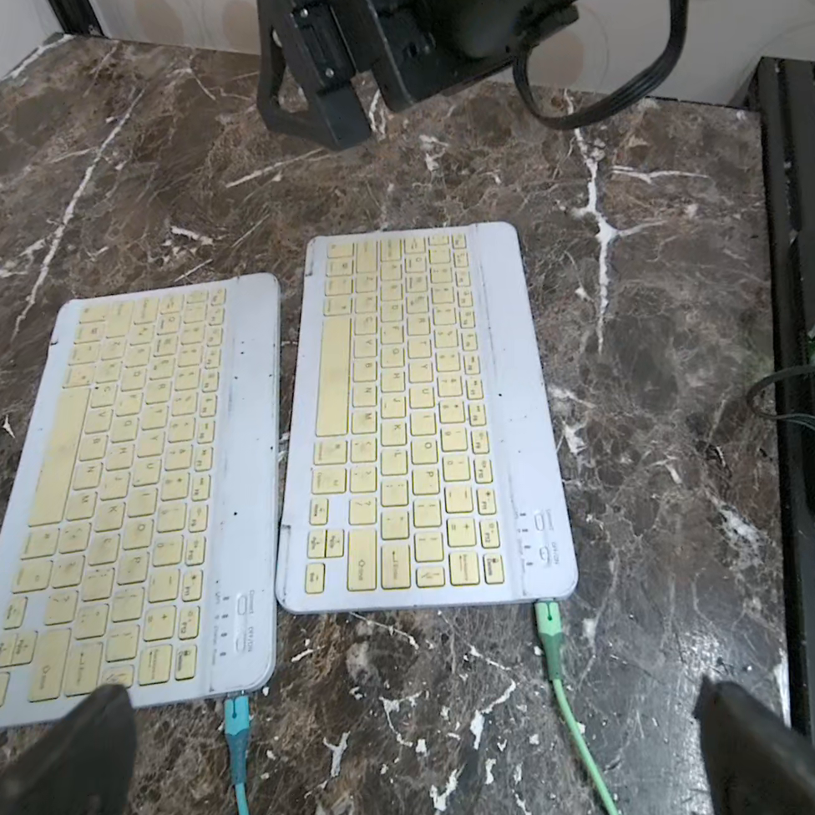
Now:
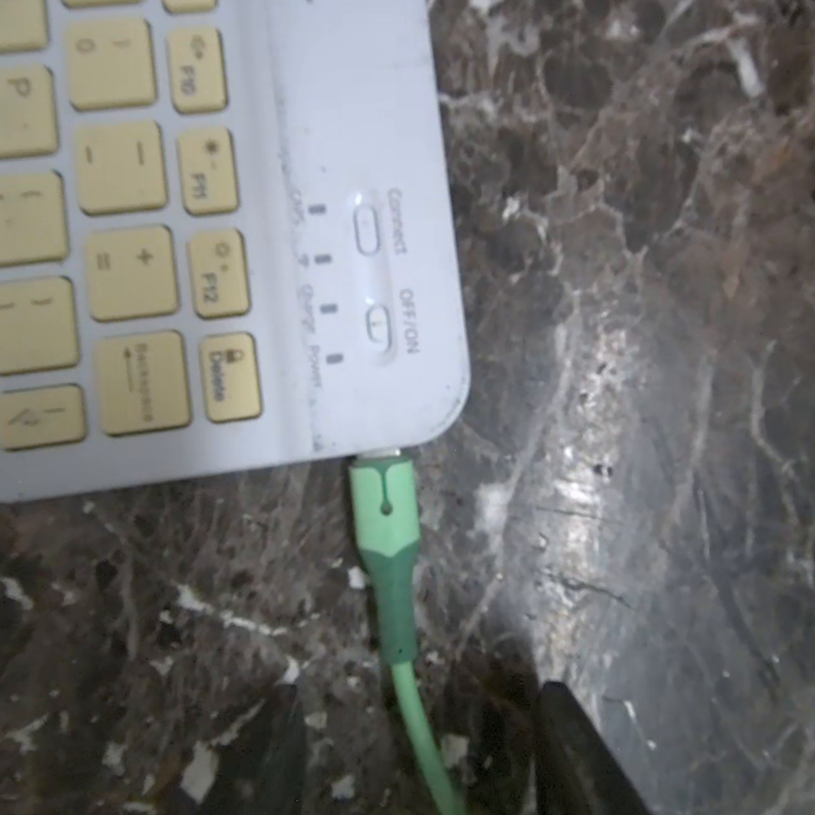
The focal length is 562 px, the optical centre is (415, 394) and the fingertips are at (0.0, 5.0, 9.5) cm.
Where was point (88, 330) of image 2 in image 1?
[447, 549]
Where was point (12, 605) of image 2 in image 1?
[411, 647]
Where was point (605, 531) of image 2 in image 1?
[635, 642]
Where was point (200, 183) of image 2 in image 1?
[484, 504]
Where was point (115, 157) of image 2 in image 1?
[458, 495]
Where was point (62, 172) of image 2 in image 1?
[441, 499]
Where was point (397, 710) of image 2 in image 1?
[557, 706]
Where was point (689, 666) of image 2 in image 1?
[678, 703]
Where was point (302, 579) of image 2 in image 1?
[516, 648]
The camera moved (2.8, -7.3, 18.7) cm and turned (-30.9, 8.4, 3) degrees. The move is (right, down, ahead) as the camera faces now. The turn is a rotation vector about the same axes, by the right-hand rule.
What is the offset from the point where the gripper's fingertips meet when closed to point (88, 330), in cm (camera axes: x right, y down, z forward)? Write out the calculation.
In image 1: (447, 549)
Lens distortion: small
Without the rotation = (447, 549) rotated by (30.9, -8.4, -3) degrees = (362, 238)
Disparity in x = 362 - 88 = 274 px
Pixels from centre = 362 - 415 = -53 px
Depth = (focal length * move right - pixels from centre * move ahead) / disparity = (562 * 2.8 - (-53) * 18.7) / 274 = (1573.6 - (-991.1)) / 274 = 2564.7 / 274 = 9.4 cm
Right of the camera = (x - centre x) * depth / focal length = (88 - 415) * 9.4 / 562 = -5.5 cm
Down from the camera = (y - centre y) * depth / focal length = (330 - 394) * 9.4 / 562 = -1.1 cm
From the fingertips = (right, down, depth) - fingertips = (-5.5, -1.1, 9.4) - (0.0, 5.0, 9.5) = (-5.5, -6.1, -0.1) cm
Between the fingers? no
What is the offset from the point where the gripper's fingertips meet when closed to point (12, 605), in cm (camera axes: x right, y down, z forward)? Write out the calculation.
In image 1: (411, 647)
Lens distortion: small
Without the rotation = (411, 647) rotated by (30.9, -8.4, -3) degrees = (334, 331)
Disparity in x = 334 - 12 = 322 px
Pixels from centre = 334 - 415 = -81 px
Depth = (focal length * move right - pixels from centre * move ahead) / disparity = (562 * 2.8 - (-81) * 18.7) / 322 = (1573.6 - (-1514.7)) / 322 = 3088.3 / 322 = 9.6 cm
Right of the camera ≈ -6.9 cm
Down from the camera ≈ 3.4 cm
From the fingertips = (right, down, depth) - fingertips = (-6.9, 3.4, 9.6) - (0.0, 5.0, 9.5) = (-6.9, -1.6, 0.1) cm
Between the fingers? no
